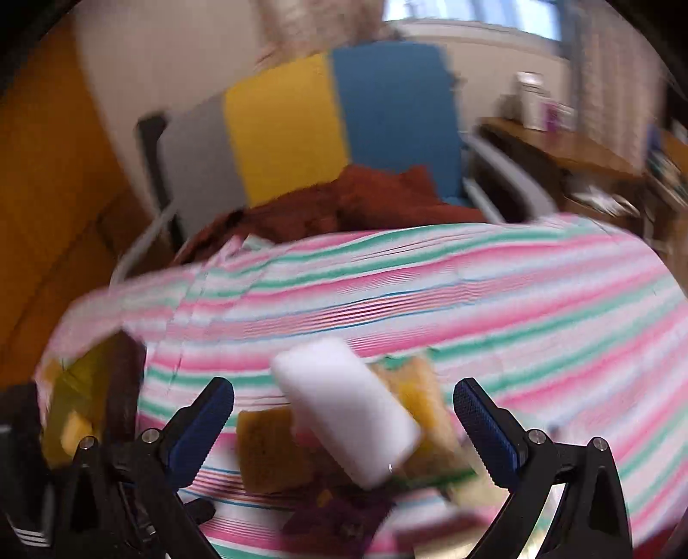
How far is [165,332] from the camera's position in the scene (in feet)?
1.044

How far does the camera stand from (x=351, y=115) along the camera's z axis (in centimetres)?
64.9

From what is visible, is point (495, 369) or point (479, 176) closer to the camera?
point (495, 369)

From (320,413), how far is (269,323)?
0.178 m

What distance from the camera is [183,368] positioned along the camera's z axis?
0.908ft

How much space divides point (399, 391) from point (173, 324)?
1.054 feet

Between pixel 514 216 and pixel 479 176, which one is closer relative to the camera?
pixel 514 216

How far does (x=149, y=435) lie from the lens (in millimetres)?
60

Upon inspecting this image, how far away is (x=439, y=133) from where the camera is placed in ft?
2.133

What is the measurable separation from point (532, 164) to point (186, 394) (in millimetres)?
976

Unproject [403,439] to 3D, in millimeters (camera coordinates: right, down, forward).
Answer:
(37, 83, 140)

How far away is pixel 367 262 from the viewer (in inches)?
13.08

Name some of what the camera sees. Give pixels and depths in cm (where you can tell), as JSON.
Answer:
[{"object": "yellow box", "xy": [82, 387]}, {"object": "white block", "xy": [348, 409], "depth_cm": 14.5}]

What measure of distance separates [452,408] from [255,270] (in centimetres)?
31.3

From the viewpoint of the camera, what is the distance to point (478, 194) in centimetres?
73.4

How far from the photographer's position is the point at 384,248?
0.340 metres

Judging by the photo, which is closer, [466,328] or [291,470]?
[291,470]

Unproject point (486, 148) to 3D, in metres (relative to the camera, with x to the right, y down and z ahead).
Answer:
(0.406, -0.431, 0.577)
